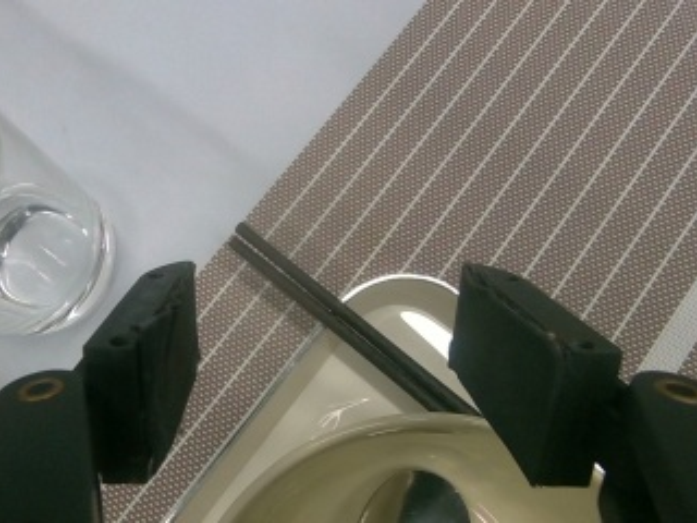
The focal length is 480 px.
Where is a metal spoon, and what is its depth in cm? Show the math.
Location: (417, 497)
Edge pixels: (371, 496), (460, 496)
Size in pixels = 460 - 371 = 89 px
Actual size: about 2.8 cm
Depth = focal length * actual size / size in pixels = 480 * 2.8 / 89 = 15.1 cm
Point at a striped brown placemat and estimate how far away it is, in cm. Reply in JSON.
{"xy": [528, 147], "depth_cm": 19.5}
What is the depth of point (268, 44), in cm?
21.6
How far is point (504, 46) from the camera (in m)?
0.21
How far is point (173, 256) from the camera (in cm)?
19.6
